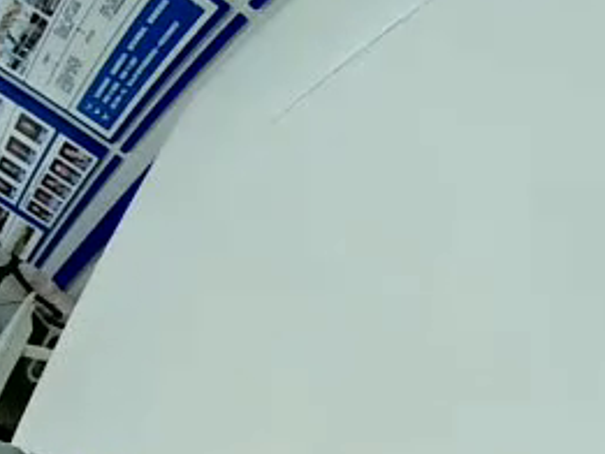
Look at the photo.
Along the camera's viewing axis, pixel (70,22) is 2181 millimeters out.
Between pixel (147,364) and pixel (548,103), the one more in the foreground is pixel (548,103).
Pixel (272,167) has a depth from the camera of 374 millimeters.
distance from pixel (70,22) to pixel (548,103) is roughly 2575 millimeters
